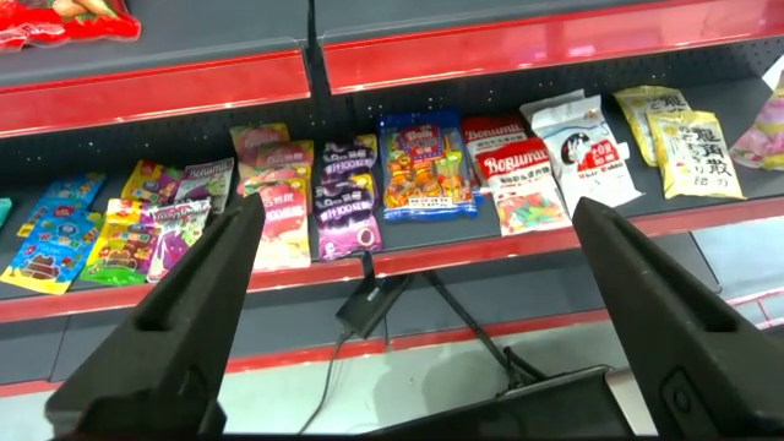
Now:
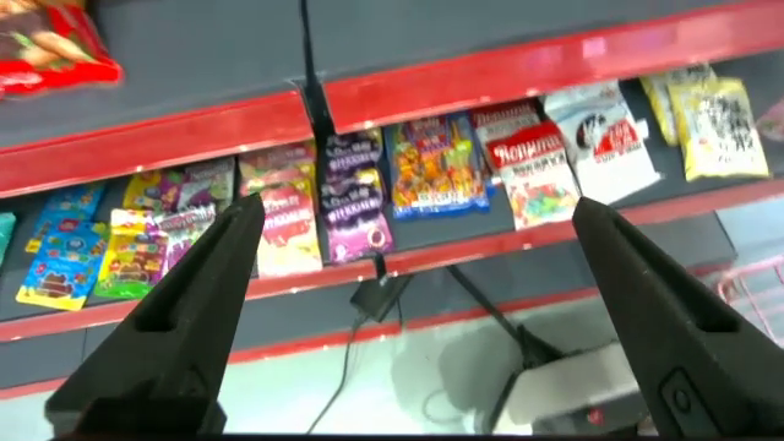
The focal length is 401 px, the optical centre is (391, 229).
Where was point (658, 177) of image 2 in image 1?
[638, 194]
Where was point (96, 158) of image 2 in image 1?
[105, 104]
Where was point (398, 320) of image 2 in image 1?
[384, 338]
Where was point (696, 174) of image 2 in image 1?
[675, 193]
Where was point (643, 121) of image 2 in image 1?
[624, 144]
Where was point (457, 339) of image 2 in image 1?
[442, 363]
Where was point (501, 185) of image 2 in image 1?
[489, 194]
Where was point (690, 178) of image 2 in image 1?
[669, 196]
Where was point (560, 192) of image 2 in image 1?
[545, 203]
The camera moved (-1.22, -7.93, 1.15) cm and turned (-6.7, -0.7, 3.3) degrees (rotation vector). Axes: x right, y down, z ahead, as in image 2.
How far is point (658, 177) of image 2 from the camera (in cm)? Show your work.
Match in image 1: (638, 194)
Lens distortion: small
With the camera's turn undone = (638, 194) rotated by (6.7, 0.7, -3.3) degrees = (646, 131)
Parallax in y = 131 - 177 = -46 px
Pixels from centre = 131 - 229 = -98 px
Depth = (focal length * move down - pixels from centre * move ahead) / parallax = (401 * (-7.93) - (-98) * 1.15) / (-46) = (-3179.93 - (-112.7)) / (-46) = -3067.23 / (-46) = 66.7 cm
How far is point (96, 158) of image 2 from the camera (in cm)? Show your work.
Match in image 1: (105, 104)
Lens distortion: small
With the camera's turn undone = (105, 104) rotated by (6.7, 0.7, -3.3) degrees = (92, 69)
Parallax in y = 69 - 158 = -89 px
Pixels from centre = 69 - 229 = -160 px
Depth = (focal length * move down - pixels from centre * move ahead) / parallax = (401 * (-7.93) - (-160) * 1.15) / (-89) = (-3179.93 - (-184)) / (-89) = -2995.93 / (-89) = 33.7 cm
